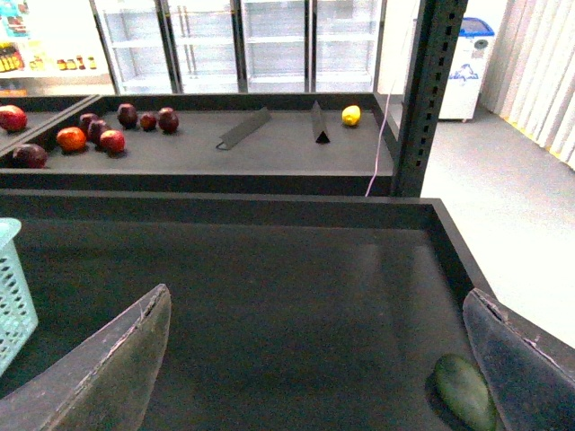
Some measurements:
distance from fingertips to the green fruit at pixel <463, 391>? -> Around 45 cm, I'd say.
